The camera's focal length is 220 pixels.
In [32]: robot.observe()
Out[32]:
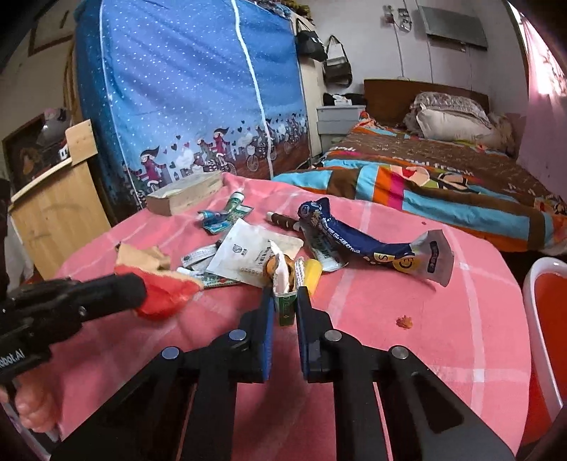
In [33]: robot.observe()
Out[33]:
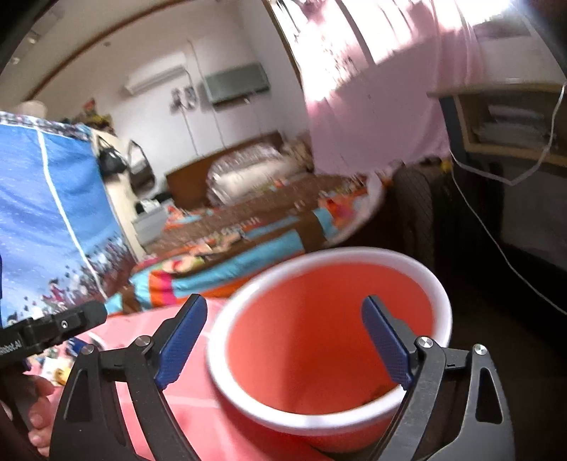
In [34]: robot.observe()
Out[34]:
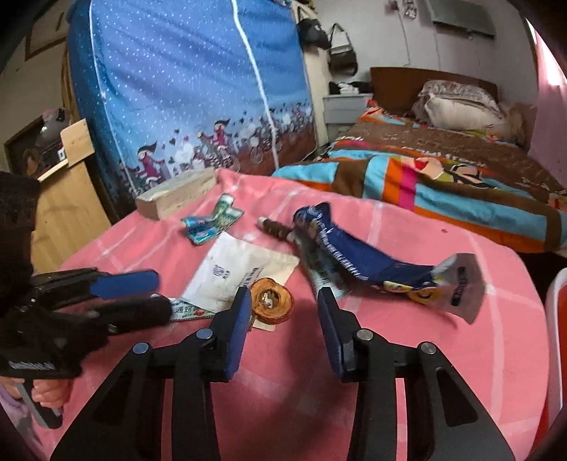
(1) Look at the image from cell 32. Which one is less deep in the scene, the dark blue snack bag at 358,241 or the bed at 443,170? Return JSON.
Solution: {"value": "dark blue snack bag"}
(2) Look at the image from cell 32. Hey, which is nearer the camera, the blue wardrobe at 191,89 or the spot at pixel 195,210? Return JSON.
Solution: {"value": "spot at pixel 195,210"}
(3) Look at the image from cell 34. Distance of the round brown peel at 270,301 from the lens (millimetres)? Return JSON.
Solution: {"value_mm": 125}
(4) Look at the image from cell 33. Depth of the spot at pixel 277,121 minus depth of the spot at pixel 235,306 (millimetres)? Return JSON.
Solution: {"value_mm": 2095}
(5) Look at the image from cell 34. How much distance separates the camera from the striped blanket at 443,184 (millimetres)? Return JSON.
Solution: {"value_mm": 377}
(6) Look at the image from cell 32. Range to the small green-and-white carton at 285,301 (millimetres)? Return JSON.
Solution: {"value_mm": 110}
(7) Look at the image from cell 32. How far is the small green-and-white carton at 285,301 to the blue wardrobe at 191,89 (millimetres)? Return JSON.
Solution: {"value_mm": 942}
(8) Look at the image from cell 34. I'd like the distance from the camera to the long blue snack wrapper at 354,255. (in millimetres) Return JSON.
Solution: {"value_mm": 134}
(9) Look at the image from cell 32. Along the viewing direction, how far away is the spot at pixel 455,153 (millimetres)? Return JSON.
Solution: {"value_mm": 908}
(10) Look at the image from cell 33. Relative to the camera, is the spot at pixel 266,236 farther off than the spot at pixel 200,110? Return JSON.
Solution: {"value": false}
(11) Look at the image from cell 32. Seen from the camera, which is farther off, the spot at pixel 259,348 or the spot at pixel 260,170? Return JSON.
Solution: {"value": "spot at pixel 260,170"}
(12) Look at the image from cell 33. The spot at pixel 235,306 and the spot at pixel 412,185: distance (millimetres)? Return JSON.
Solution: {"value_mm": 585}
